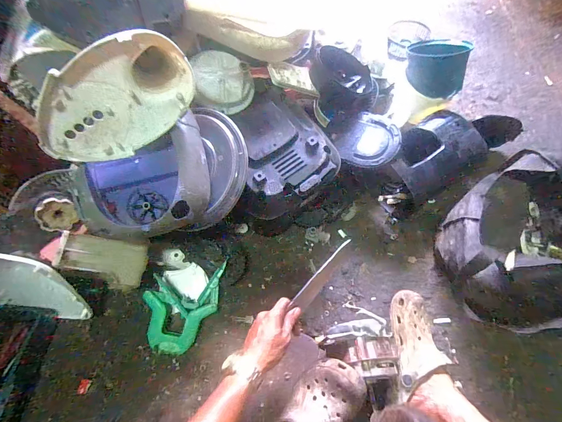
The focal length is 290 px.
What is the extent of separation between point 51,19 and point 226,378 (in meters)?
0.669

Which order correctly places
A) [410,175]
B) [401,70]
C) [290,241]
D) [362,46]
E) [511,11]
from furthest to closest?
[511,11] → [362,46] → [401,70] → [290,241] → [410,175]

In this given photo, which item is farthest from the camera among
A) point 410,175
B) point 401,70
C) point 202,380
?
point 401,70

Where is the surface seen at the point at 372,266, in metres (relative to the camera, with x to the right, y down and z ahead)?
(0.231, 0.141, 0.729)

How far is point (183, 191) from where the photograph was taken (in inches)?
19.31

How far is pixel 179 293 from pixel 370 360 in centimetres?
43.0

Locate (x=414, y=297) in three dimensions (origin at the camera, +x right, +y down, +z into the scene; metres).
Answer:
(0.282, 0.183, 0.614)

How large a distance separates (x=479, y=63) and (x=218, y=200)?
1.097 meters

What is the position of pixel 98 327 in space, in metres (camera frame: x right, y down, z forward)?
(-0.390, 0.249, 0.618)

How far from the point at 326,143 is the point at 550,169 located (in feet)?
1.223

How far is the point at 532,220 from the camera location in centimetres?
58.7

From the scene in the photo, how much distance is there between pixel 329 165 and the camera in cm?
61.7

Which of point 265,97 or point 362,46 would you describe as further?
point 362,46

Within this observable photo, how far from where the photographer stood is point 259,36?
2.014ft

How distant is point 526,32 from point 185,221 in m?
1.455

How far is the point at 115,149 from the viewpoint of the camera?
1.638ft

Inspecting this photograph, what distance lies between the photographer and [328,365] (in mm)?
519

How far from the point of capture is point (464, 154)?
29.01 inches

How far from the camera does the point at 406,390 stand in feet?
1.769

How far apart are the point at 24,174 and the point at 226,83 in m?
0.535

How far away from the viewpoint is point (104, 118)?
18.70 inches

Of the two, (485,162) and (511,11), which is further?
(511,11)

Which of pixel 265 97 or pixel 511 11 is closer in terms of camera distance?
pixel 265 97
